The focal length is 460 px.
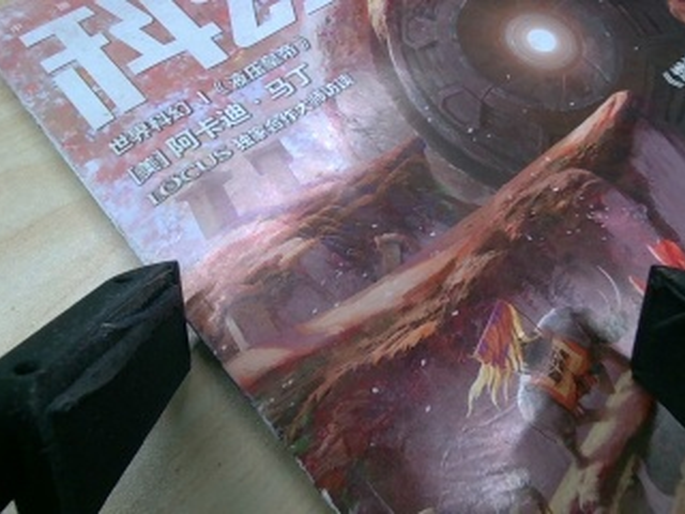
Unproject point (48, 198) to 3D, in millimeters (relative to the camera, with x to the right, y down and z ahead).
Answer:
(-72, -15, 117)

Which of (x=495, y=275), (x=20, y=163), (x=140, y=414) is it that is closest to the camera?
(x=140, y=414)

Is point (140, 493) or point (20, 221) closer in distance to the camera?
point (140, 493)

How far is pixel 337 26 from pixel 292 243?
7.4cm

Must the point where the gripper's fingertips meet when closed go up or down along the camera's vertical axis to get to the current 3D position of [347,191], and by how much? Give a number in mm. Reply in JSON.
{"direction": "up", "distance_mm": 21}

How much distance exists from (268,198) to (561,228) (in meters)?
0.07

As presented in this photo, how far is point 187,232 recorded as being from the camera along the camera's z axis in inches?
3.96

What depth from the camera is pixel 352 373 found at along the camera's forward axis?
8.6cm

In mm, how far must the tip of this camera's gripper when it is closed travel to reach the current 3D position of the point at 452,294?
19

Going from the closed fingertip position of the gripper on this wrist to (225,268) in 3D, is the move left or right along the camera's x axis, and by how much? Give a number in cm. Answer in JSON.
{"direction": "left", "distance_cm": 4.0}

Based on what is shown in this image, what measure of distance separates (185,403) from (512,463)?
63mm

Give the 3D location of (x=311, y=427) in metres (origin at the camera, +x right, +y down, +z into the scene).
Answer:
(-0.005, 0.030, 0.082)

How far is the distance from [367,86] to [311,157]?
0.03m

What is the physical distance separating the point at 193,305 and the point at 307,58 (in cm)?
7.6

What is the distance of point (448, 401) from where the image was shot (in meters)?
0.08

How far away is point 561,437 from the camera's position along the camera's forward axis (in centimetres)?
8.2

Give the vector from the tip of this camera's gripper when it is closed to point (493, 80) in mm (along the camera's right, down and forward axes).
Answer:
(26, -56, 17)

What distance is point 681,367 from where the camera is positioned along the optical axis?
72 mm

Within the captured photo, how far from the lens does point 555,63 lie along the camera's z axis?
5.13 inches

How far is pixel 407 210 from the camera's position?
104 millimetres

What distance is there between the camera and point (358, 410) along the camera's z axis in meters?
0.08

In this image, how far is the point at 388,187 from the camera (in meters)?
0.11

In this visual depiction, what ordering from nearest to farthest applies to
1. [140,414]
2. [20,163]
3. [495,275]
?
[140,414]
[495,275]
[20,163]

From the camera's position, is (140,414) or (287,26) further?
(287,26)

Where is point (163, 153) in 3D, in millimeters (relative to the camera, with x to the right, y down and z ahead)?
(-42, -24, 110)

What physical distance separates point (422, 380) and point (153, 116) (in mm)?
96

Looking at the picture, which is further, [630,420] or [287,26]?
[287,26]
